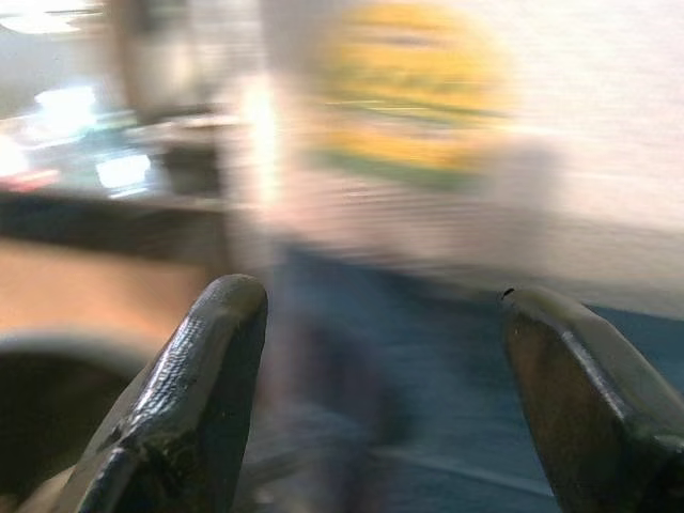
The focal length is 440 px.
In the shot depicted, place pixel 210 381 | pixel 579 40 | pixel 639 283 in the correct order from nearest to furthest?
pixel 210 381
pixel 579 40
pixel 639 283

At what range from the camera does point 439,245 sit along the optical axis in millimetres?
230

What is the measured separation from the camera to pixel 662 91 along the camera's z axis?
15.8cm

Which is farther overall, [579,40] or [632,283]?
[632,283]

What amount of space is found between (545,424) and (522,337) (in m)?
0.017

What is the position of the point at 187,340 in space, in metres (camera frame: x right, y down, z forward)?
(-0.025, 0.013, 0.068)

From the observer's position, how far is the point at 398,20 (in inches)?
6.51

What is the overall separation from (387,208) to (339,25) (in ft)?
0.291

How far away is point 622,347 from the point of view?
70 millimetres

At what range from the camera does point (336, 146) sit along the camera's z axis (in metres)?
0.212

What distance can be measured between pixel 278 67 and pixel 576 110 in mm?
128

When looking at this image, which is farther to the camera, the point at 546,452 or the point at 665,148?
the point at 665,148

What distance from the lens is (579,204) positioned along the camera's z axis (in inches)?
7.60

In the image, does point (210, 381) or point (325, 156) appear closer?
point (210, 381)

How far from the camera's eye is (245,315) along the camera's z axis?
0.257 feet

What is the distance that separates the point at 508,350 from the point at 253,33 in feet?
0.573

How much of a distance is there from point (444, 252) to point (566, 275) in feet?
0.204

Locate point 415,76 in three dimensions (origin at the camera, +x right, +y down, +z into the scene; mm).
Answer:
(28, -72, 176)

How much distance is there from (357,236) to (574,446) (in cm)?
18.3

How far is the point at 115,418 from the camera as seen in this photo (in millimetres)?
59

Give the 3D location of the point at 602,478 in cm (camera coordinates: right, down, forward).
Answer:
(3.8, 3.3, 6.4)

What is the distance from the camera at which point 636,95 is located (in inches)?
6.32

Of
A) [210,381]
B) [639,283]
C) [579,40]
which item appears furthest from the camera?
[639,283]
